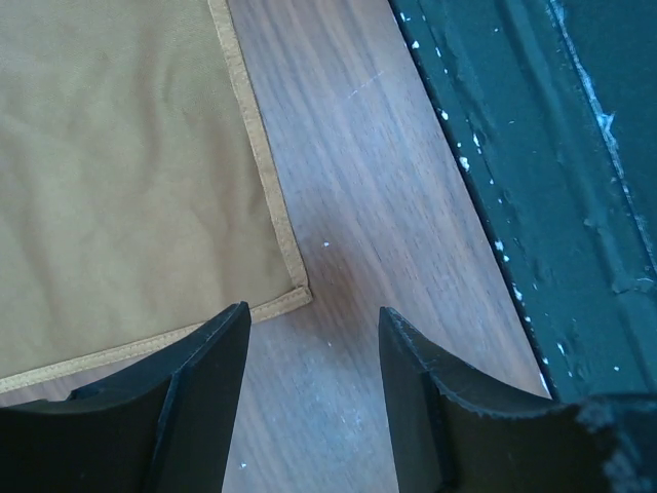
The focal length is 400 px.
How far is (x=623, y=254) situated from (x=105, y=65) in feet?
0.849

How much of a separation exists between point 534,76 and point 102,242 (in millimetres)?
219

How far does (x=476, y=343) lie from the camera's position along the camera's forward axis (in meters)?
0.193

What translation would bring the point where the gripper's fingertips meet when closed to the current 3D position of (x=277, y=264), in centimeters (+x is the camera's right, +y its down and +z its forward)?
(-2.0, -1.7, 4.6)

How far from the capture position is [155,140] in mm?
191

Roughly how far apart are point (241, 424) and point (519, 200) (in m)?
0.175

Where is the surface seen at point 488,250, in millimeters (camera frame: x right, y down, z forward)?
(72, 0, 189)

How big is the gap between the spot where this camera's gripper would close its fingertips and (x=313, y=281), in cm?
4.7

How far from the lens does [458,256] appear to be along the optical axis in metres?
0.190

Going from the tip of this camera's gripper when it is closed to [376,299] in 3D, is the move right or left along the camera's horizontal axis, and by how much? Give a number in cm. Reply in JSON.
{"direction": "right", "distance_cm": 2.8}

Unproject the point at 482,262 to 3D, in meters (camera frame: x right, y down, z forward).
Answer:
(0.070, 0.006, 0.190)

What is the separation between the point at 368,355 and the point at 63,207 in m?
0.168

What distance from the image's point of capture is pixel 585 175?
0.591ft

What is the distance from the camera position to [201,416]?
9.3 cm

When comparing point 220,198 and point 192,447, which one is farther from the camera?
point 220,198

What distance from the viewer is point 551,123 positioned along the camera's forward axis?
0.587 ft

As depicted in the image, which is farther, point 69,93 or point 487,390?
point 69,93

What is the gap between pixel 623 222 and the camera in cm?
18.1

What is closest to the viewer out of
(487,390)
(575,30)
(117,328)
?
(487,390)

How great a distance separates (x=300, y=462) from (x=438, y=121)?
0.595ft

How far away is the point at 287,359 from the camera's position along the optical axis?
19.8 cm

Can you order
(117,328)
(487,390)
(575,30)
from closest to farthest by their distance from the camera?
(487,390)
(575,30)
(117,328)

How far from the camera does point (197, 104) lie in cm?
18.9

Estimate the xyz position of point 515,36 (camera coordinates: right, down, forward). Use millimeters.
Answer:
(80, -95, 176)

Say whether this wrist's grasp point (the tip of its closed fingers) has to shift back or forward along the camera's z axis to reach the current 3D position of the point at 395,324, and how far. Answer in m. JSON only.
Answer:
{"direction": "back", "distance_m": 0.027}

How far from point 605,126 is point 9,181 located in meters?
0.284
